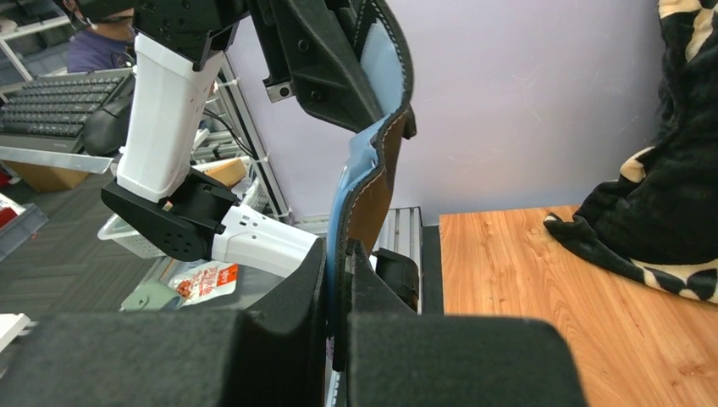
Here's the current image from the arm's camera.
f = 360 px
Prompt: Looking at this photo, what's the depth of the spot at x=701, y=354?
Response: 436 millimetres

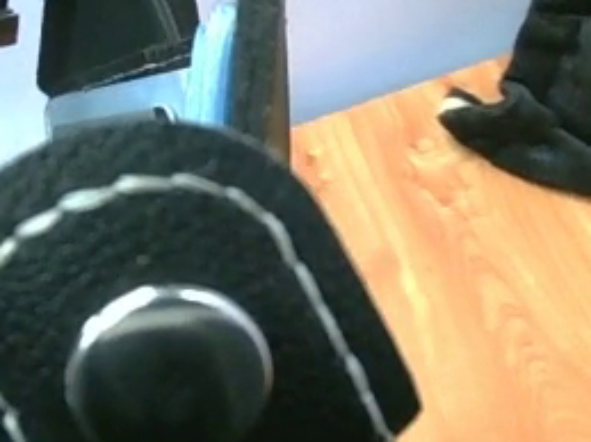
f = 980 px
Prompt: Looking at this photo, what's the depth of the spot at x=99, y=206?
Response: 63 millimetres

